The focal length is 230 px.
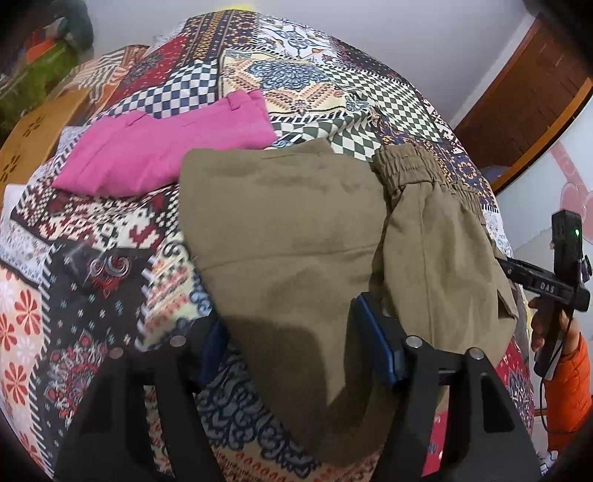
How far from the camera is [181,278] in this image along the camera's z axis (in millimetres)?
113

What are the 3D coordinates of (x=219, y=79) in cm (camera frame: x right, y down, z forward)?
(-11.6, -23.6, 26.4)

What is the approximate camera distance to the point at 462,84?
1276mm

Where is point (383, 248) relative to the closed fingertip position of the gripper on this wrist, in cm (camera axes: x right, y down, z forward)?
(5.3, -2.9, 0.1)

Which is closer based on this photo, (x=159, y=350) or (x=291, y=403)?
(x=159, y=350)

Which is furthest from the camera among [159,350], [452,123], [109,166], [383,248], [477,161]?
[452,123]

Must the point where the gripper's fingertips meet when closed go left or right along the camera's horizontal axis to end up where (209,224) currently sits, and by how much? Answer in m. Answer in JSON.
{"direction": "left", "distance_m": 0.045}

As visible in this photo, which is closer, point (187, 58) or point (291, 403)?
point (291, 403)

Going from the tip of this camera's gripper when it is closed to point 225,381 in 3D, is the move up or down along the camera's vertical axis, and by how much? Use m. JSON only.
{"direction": "down", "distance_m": 0.037}

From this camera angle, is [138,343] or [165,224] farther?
[165,224]

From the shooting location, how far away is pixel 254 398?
0.091 metres

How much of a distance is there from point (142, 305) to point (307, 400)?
0.319 feet

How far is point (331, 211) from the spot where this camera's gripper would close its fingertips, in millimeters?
56

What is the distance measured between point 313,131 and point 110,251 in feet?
0.658

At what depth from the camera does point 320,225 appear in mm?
129

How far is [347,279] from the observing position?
0.119 metres

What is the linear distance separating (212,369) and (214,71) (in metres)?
0.381

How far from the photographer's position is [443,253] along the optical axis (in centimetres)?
12.9

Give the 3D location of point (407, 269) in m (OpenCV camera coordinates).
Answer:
(0.065, 0.018, 0.123)

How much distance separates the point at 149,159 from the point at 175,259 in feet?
0.426

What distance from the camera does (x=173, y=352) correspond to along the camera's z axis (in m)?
0.066

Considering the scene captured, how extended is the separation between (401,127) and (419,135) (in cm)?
4.1

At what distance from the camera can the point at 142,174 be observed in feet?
0.555

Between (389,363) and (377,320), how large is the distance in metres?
0.024

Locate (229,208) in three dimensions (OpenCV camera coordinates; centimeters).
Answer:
(-3.6, -1.6, 11.8)

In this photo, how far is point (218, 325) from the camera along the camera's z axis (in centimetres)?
8.8

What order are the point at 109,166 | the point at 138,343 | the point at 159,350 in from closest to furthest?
1. the point at 159,350
2. the point at 138,343
3. the point at 109,166
